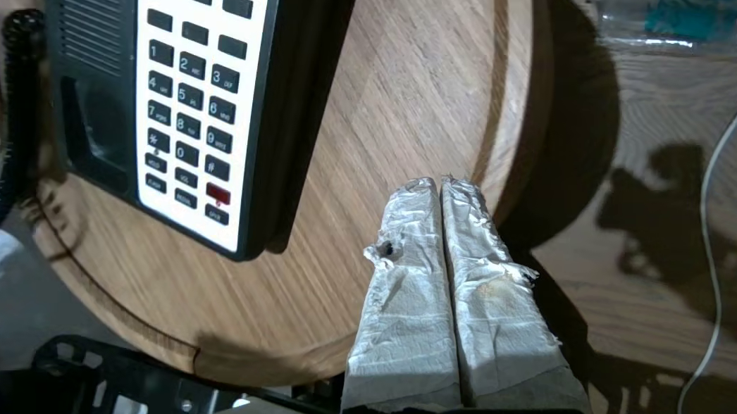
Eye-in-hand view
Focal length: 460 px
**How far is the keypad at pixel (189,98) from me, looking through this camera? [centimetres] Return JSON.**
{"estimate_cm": 23.1}

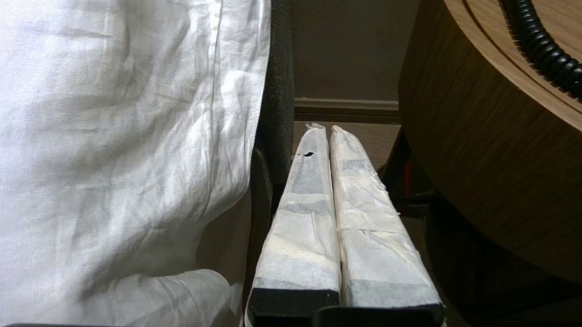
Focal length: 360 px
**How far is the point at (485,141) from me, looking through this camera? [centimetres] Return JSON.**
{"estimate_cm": 25.4}

